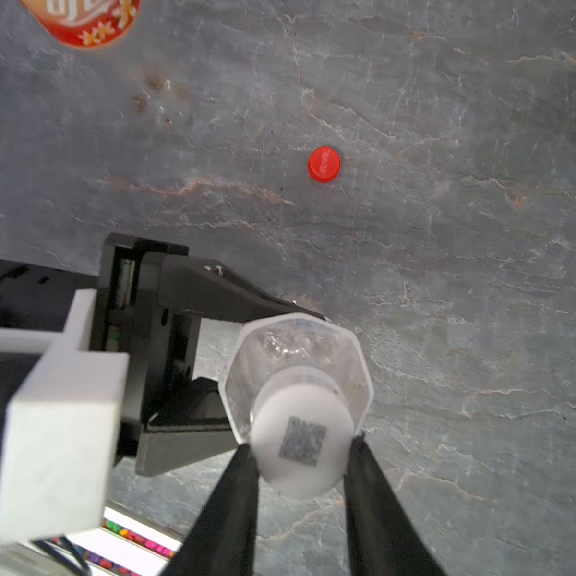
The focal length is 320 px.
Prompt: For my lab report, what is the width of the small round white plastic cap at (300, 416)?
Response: ~2.8 centimetres

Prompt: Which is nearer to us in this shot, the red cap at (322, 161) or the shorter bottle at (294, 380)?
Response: the shorter bottle

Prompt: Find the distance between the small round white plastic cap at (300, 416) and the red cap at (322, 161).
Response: ~25.0 centimetres

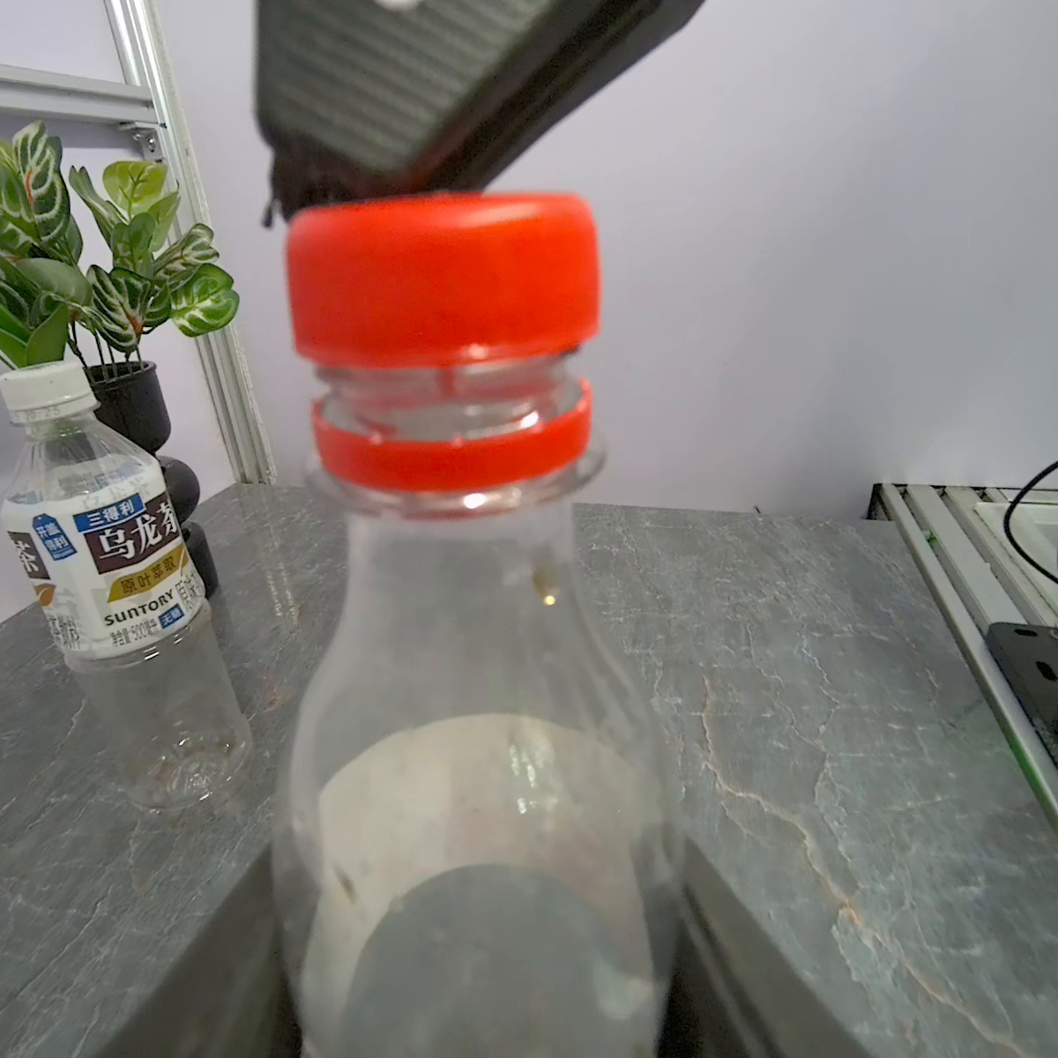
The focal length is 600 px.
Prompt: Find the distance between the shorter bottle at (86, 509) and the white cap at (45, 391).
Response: ~4.6 centimetres

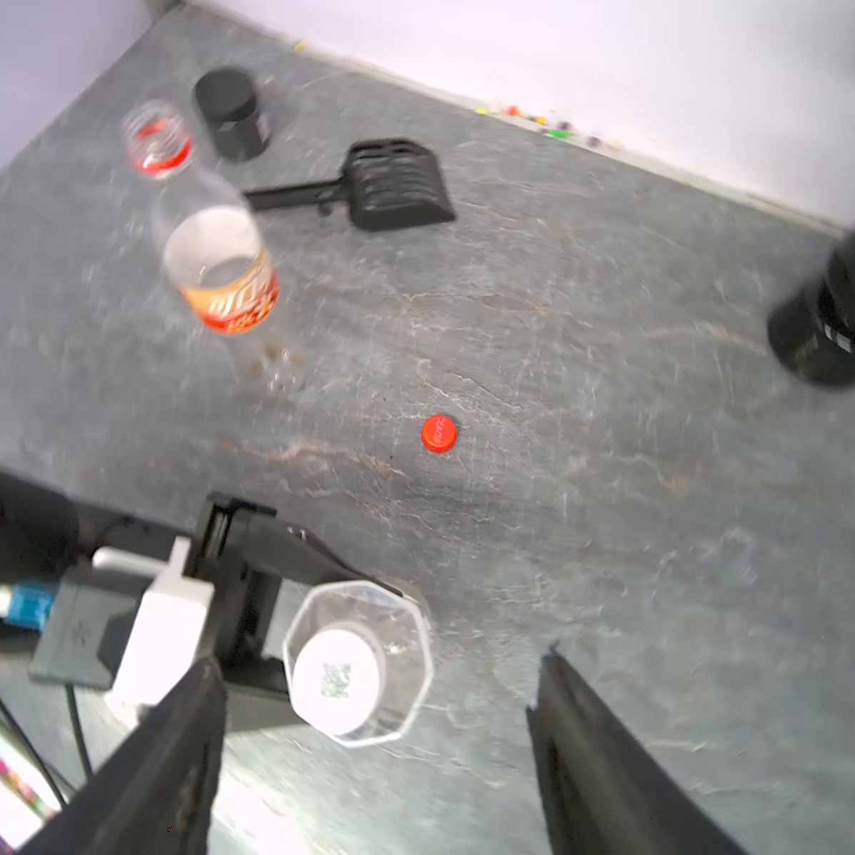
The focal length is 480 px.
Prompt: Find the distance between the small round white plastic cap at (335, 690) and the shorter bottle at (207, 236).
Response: ~22.8 centimetres

